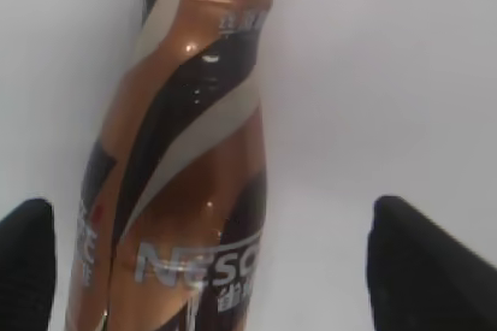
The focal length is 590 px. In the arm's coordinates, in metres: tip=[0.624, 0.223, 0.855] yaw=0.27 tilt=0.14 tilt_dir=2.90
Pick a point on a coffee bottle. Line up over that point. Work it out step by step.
Coffee bottle: pixel (181, 164)
Where the gripper would land: (227, 158)
Gap right in the picture ~ -0.012 m
Gap up in the picture ~ -0.001 m
Picture right, in the arm's axes = (cos(yaw), sin(yaw)) = (cos(0.27), sin(0.27)) = (0.964, 0.267)
Picture up, in the arm's axes = (-sin(yaw), cos(yaw)) = (-0.267, 0.964)
Move = gap right * picture right + gap up * picture up = -0.012 * (0.964, 0.267) + (-0.001) * (-0.267, 0.964) = (-0.011, -0.004) m
New position = tip + move = (0.624, 0.223) + (-0.011, -0.004) = (0.613, 0.219) m
Distance to move = sqrt((-0.011)**2 + (-0.004)**2) = 0.012 m
Lined up already (within 0.02 m)? 0.012 < 0.02, so yes
